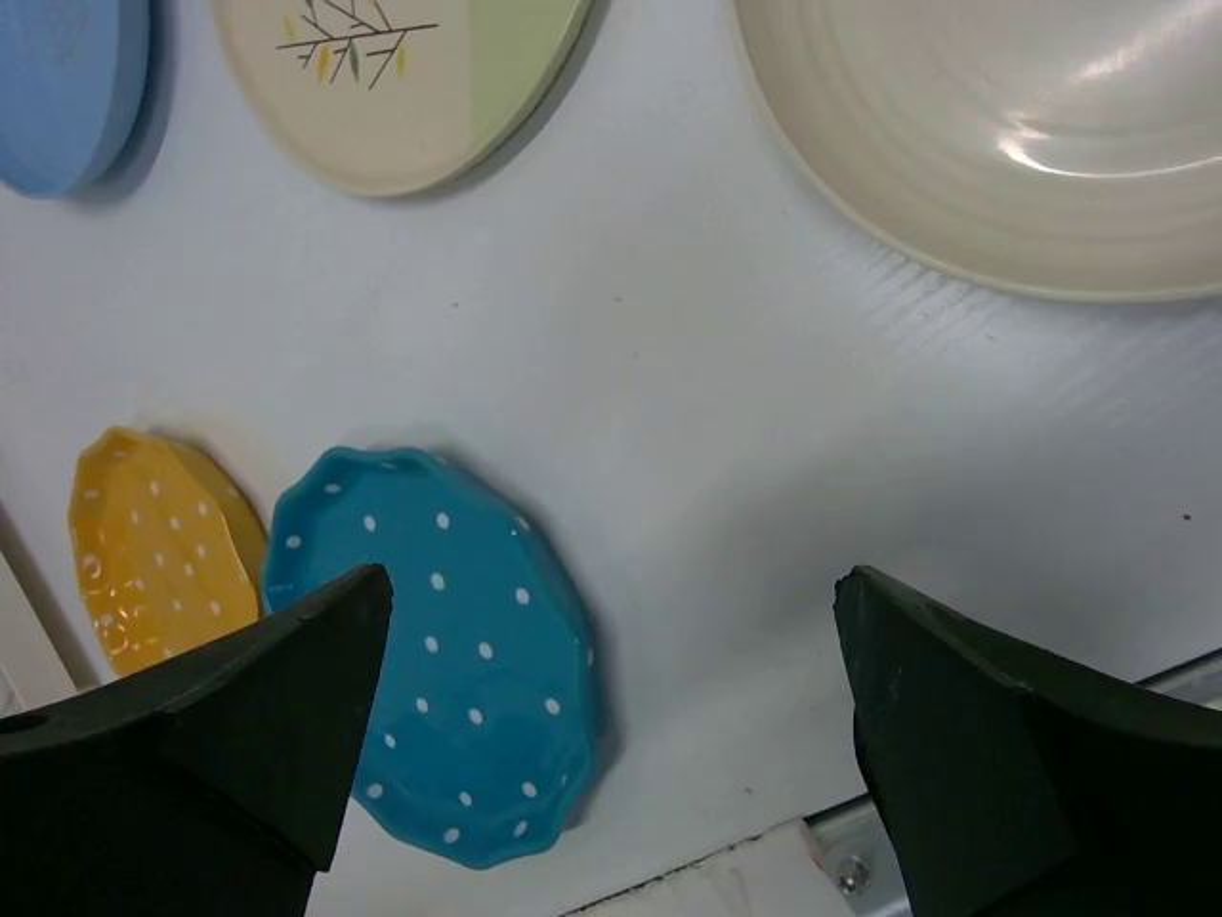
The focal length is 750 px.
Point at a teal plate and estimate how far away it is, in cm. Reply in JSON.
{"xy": [449, 667], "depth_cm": 33.4}
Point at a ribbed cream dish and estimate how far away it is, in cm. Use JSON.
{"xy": [993, 134], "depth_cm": 19.2}
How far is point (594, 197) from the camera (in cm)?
25.6
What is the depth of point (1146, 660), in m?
0.201
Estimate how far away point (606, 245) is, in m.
0.257
